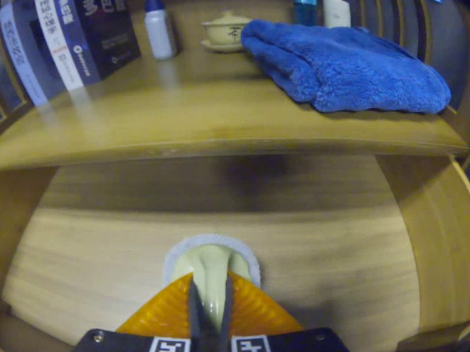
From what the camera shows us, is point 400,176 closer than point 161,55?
Yes

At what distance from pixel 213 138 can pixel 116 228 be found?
0.532 ft

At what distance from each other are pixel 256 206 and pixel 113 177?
187 mm

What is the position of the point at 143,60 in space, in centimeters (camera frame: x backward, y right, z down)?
(-33.6, -15.2, -23.7)

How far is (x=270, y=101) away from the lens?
0.170 m

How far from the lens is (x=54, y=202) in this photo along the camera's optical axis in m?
0.247

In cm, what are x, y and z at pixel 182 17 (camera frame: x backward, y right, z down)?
(-32.1, -8.3, -33.8)

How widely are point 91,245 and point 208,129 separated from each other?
7.26 inches

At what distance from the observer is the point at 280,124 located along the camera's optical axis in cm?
14.6

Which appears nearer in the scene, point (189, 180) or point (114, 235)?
point (114, 235)

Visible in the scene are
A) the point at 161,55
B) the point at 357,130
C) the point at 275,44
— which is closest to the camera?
the point at 357,130

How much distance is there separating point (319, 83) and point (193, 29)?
1.129ft

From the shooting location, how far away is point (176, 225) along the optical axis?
21.8 cm

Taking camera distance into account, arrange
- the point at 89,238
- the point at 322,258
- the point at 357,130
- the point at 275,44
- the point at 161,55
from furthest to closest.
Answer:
the point at 161,55
the point at 89,238
the point at 322,258
the point at 275,44
the point at 357,130

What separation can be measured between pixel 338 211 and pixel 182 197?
0.544 ft

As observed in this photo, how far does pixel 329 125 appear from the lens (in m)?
0.144

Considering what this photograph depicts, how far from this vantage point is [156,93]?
200 millimetres

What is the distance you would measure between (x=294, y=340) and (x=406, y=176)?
0.785ft

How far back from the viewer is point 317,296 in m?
0.160

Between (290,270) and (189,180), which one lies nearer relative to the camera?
(290,270)

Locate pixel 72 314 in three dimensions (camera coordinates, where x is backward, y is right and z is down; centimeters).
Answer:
(-14.0, -15.1, 14.9)

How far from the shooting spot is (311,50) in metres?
0.130

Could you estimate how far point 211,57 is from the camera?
28.8 cm
